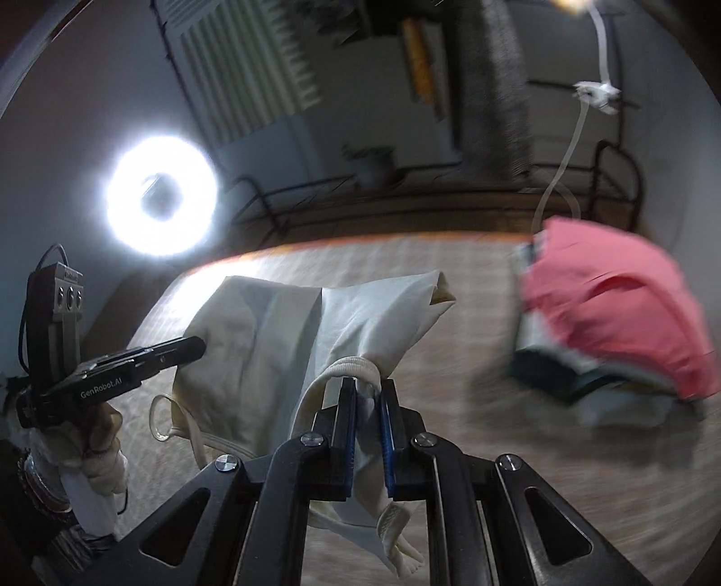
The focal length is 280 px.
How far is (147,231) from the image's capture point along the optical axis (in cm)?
48.4

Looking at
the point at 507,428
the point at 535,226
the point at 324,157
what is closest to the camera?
the point at 507,428

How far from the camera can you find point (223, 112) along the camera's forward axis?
651mm

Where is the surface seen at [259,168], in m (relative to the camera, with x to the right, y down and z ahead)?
(-0.593, -0.825, 1.342)

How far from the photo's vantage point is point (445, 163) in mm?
823

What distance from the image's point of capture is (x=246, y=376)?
7.32 inches

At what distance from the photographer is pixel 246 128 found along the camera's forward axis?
69.9cm

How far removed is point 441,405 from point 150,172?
693 mm

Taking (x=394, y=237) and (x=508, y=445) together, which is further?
(x=394, y=237)

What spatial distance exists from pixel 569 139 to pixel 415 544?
1.498 metres

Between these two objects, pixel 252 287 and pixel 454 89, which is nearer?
pixel 252 287

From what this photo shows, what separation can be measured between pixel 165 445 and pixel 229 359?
0.861ft

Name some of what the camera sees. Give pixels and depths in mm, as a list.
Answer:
- cream garment (280,343): 193 mm

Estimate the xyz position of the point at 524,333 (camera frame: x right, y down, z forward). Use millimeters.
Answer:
(148, 19, 224)

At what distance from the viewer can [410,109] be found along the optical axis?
3.193 feet

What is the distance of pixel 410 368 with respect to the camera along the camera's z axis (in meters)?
0.282

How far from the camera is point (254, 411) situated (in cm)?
18.1

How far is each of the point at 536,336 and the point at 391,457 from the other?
0.201 metres
